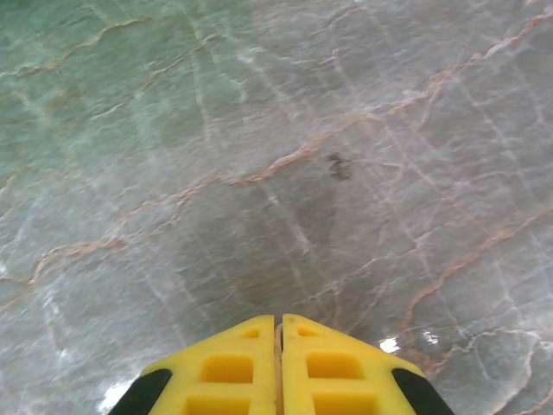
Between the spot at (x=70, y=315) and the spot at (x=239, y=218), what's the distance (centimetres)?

6 centimetres

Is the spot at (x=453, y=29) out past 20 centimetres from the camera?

No

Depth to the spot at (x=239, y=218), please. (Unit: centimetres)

10 centimetres

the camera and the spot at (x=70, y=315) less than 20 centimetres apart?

Yes

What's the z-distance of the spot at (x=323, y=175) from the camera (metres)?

0.10 metres

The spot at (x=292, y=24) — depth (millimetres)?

95 millimetres

